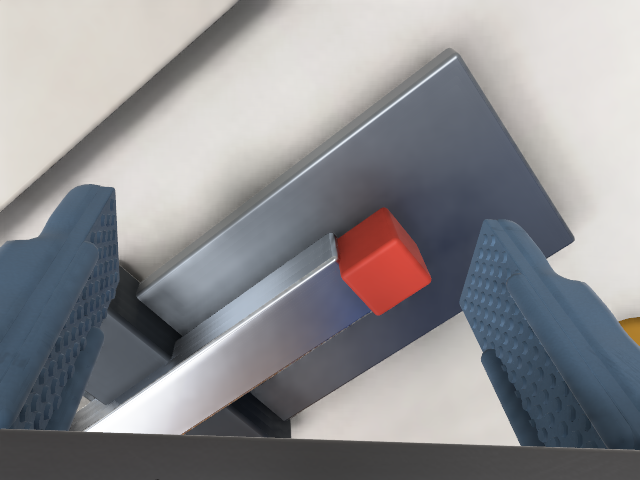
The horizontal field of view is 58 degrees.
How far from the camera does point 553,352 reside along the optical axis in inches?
4.27

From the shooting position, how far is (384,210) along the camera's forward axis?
21.5 cm

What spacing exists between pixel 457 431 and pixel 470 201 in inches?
6.01

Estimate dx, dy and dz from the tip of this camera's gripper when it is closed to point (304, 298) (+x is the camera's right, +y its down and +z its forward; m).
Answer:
(-0.001, 0.020, 0.062)

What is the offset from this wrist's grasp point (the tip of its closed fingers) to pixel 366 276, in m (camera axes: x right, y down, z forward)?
(0.021, 0.010, 0.048)

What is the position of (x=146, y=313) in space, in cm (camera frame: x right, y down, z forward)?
(-7.3, 3.1, 24.0)

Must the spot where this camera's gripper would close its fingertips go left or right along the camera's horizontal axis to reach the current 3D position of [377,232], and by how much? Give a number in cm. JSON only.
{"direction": "right", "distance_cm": 2.6}

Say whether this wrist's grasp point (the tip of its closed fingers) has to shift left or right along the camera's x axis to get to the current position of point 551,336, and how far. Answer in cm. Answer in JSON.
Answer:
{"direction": "right", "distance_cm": 5.0}

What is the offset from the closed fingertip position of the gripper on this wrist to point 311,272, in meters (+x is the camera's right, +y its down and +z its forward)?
(0.002, 0.010, 0.057)

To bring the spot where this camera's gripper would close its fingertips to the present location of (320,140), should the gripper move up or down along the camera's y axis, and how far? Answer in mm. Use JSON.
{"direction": "up", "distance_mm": 43}

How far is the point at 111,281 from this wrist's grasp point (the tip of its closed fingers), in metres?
0.05

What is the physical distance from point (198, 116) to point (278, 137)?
0.03 m

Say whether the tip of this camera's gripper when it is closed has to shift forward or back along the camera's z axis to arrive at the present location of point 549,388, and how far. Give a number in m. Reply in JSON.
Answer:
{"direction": "back", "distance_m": 0.039}

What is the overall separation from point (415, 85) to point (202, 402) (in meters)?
0.15

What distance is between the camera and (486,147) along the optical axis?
8.60 inches

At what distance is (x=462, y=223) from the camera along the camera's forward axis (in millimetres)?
234

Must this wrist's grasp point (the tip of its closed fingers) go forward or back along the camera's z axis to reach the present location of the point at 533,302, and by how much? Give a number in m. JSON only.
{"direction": "back", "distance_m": 0.034}

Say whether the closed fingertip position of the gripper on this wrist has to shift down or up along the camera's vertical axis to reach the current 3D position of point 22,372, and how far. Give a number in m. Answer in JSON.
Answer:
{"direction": "down", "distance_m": 0.017}

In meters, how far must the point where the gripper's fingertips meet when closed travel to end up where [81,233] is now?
0.06

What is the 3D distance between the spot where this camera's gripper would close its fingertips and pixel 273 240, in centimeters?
8.0
